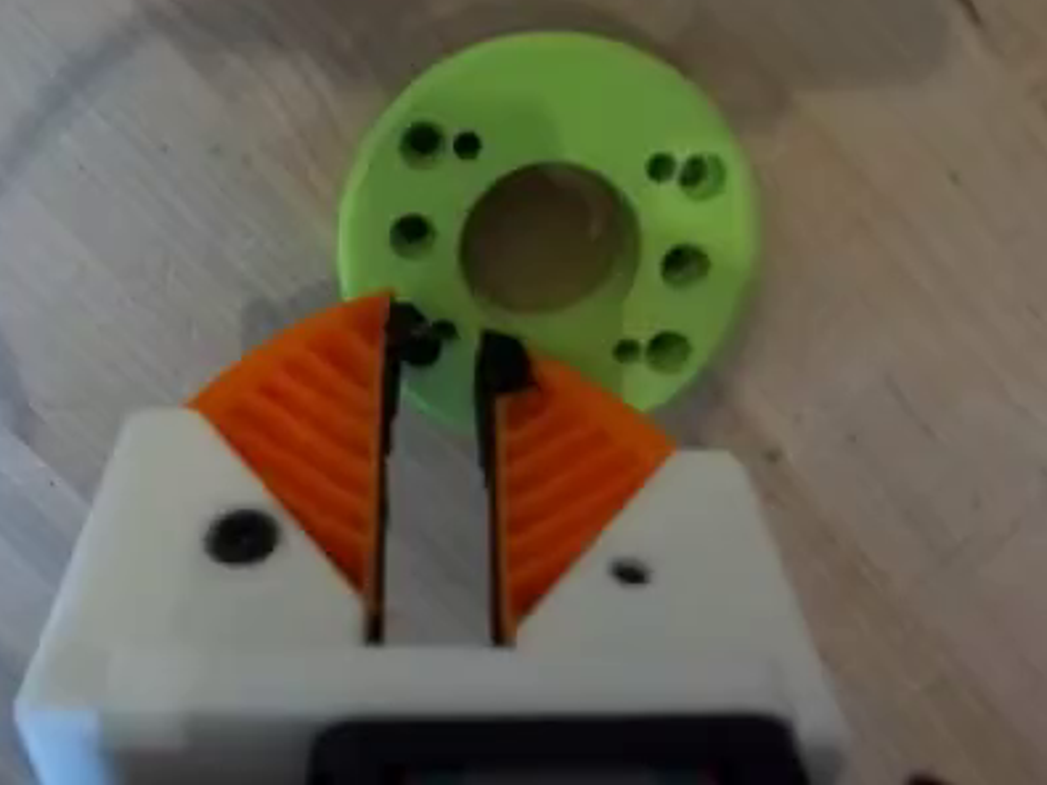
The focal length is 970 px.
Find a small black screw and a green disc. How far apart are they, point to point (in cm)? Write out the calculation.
Small black screw: at (231, 550), depth ~ 12.7 cm
Green disc: at (550, 205), depth ~ 21.6 cm
Offset across the image ~ 7.5 cm
Depth offset = 21.6 - 12.7 = 8.9 cm
Total distance = sqrt(offset across the image**2 + depth offset**2) = sqrt(7.5**2 + 8.9**2) = 11.6 cm
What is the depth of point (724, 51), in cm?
21.1
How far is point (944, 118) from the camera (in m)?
0.215
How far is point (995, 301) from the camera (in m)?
0.227
